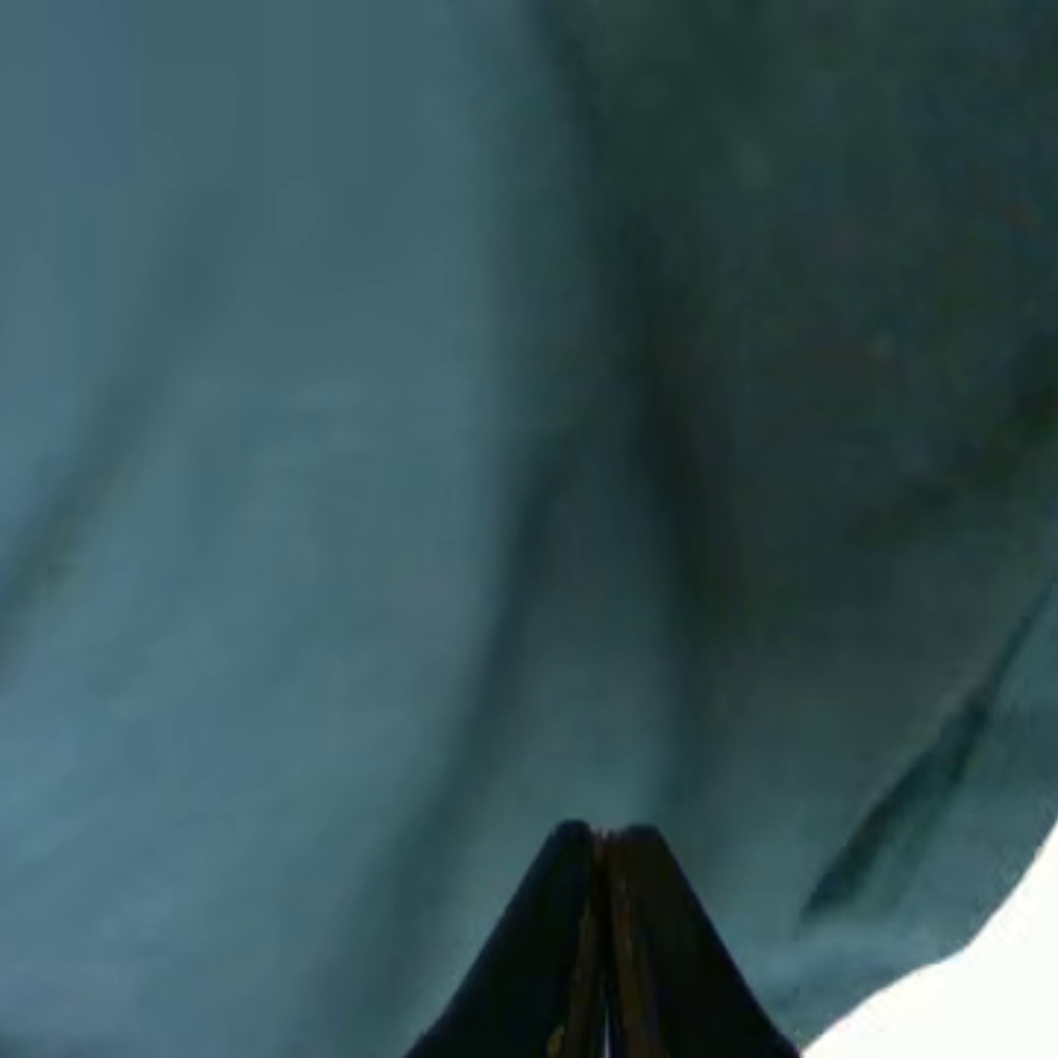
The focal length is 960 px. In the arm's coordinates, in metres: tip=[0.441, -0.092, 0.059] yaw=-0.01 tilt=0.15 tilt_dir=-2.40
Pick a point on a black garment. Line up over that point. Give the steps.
Black garment: pixel (430, 424)
Spot straight below the gripper: (648, 542)
Gap right in the picture: about -0.033 m
Gap up in the picture: about 0.019 m
Picture right, in the arm's axes = (cos(yaw), sin(yaw)) = (cos(-0.01), sin(-0.01)) = (1.000, -0.010)
Picture up, in the arm's axes = (-sin(yaw), cos(yaw)) = (0.010, 1.000)
Move = gap right * picture right + gap up * picture up = -0.033 * (1.000, -0.010) + 0.019 * (0.010, 1.000) = (-0.033, 0.019) m
Goal = tip + move = (0.441, -0.092) + (-0.033, 0.019) = (0.408, -0.073) m
Distance to move = sqrt((-0.033)^2 + 0.019^2) = 0.038 m
Lined up before moving (within 0.02 m)? 0.038 >= 0.02, so no
